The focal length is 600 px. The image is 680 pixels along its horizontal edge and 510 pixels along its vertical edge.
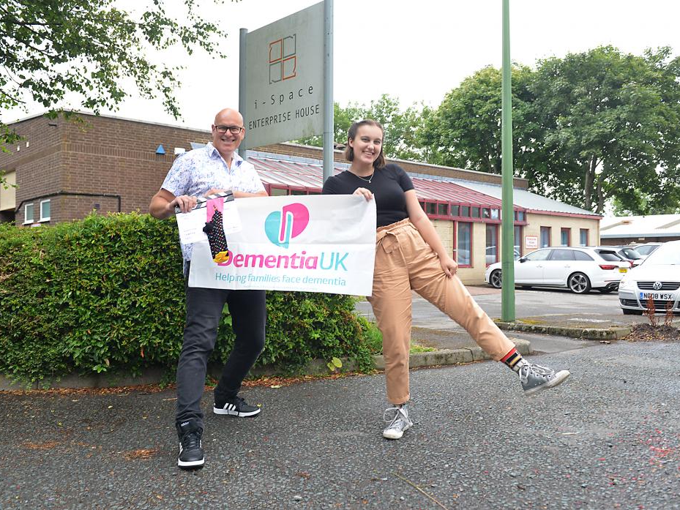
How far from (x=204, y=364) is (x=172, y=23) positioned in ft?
30.7

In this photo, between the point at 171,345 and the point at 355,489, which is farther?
the point at 171,345

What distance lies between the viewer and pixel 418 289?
3.82 metres

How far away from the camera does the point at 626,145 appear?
34286 millimetres

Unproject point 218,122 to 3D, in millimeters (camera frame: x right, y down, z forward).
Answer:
(-757, -825, 3728)

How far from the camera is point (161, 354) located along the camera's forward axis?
4.81 meters

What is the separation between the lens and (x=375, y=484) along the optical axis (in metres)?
2.84

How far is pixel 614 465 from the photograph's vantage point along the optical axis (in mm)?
3058

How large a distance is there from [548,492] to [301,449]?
132 centimetres

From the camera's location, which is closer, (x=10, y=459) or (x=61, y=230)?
(x=10, y=459)

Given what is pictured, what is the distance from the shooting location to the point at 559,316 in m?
11.6

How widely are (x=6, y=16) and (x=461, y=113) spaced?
34.0 meters

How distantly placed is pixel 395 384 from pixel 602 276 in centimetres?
1709

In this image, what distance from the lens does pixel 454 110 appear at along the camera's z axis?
40.5 meters

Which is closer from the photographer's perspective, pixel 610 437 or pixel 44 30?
pixel 610 437

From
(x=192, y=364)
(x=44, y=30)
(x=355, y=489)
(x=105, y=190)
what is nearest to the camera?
(x=355, y=489)

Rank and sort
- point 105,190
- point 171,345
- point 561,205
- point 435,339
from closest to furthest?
point 171,345
point 435,339
point 105,190
point 561,205

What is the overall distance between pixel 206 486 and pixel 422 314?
10010 millimetres

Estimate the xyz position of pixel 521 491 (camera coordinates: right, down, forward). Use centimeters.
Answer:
(83, 108, 276)

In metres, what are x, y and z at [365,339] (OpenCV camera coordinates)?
(0.25, 0.83, 5.90)

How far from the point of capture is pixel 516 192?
34.4 m

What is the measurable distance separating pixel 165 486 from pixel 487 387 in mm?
2988

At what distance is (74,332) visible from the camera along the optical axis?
4699 mm
